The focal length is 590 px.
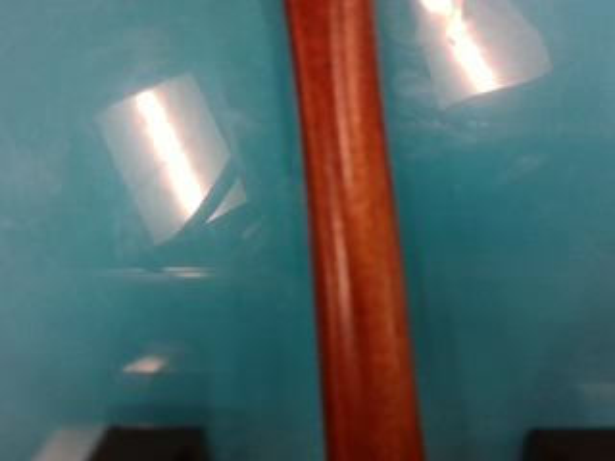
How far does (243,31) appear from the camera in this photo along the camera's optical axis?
65mm

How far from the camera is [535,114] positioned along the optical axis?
0.07 meters

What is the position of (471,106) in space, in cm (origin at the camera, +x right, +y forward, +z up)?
(1.7, 6.5, 1.4)

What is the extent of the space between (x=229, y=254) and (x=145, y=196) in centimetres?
1.1

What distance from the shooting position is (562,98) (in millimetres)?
65

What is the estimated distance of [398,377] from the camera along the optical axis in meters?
0.06

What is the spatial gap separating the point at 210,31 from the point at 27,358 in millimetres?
42

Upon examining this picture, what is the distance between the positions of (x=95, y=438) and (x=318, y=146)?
0.138ft

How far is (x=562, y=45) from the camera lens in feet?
0.21

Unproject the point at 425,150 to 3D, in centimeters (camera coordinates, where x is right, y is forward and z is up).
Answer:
(1.2, 6.6, 0.9)

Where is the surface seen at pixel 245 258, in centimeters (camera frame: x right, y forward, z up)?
(-0.8, 6.7, -0.3)

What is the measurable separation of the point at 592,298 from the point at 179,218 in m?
0.05

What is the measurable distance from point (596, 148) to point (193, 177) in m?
0.04

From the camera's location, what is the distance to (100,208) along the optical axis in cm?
6.6

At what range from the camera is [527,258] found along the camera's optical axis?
66 mm

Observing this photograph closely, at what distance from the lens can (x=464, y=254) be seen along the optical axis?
0.217ft

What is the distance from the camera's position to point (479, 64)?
0.07m
